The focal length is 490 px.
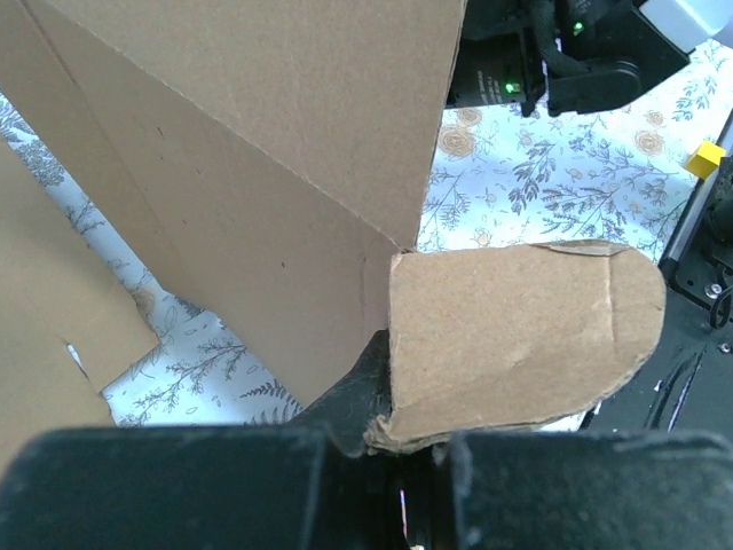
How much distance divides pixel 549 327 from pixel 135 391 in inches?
14.45

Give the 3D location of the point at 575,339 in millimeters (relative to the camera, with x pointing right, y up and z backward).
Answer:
(37, -12, -84)

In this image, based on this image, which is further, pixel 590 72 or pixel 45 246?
pixel 45 246

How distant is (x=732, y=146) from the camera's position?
51.8 centimetres

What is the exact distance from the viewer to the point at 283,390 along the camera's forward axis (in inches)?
15.09

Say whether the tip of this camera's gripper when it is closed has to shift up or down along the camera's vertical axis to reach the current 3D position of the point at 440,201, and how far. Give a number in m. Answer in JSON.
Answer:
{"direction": "up", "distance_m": 0.091}

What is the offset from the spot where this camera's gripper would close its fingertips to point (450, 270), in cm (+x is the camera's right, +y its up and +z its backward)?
(0.4, 2.1, 5.6)

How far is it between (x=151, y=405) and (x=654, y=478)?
0.398 m

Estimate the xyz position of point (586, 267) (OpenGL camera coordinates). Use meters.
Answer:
(0.041, 0.001, -0.089)

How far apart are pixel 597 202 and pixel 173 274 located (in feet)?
1.287

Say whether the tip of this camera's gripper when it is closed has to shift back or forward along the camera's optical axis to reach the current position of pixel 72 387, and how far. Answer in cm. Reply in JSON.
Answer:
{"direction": "forward", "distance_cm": 23.0}

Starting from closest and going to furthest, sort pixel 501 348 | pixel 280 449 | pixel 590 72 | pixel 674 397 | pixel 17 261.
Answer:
pixel 280 449 → pixel 501 348 → pixel 590 72 → pixel 674 397 → pixel 17 261

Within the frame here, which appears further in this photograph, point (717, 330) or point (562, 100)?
point (717, 330)

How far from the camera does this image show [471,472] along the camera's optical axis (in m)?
0.031

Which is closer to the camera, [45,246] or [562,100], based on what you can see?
[562,100]

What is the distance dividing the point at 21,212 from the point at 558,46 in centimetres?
44.3

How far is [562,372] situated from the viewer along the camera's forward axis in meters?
0.082

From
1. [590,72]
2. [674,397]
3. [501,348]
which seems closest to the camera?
[501,348]

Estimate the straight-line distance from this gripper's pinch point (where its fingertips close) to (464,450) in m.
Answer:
0.117

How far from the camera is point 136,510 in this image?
0.031 metres

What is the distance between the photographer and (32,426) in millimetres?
367

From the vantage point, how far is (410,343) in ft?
0.294

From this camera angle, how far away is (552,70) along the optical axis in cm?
29.3

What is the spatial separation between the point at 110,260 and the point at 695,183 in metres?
0.574

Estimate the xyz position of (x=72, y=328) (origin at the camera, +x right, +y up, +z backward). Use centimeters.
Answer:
(-22.5, -4.1, -39.8)

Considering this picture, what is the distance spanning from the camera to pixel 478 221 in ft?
1.511

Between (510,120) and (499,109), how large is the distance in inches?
0.73
